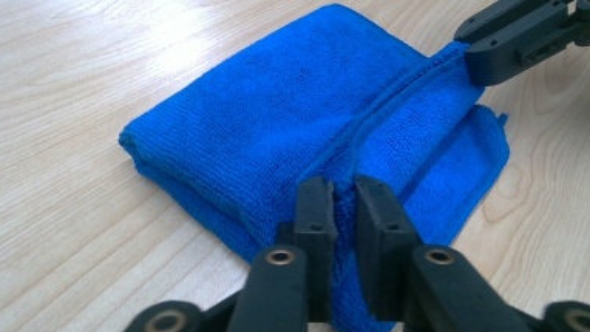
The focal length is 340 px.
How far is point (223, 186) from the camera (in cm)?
12.8
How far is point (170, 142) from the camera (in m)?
0.135
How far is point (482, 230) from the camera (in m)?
0.158
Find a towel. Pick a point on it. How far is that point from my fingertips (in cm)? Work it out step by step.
Where the fingertips would meet: pixel (334, 207), depth ≈ 11.4 cm
Towel: pixel (329, 104), depth ≈ 16.4 cm
Ahead = object depth - fingertip depth = 16.4 - 11.4 = 5.0 cm
Right of the fingertips ≈ 0.2 cm
Down from the fingertips ≈ -4.7 cm
Distance = sqrt(ahead^2 + right^2 + down^2) = sqrt(5.0^2 + 0.2^2 + (-4.7)^2) = 6.9 cm
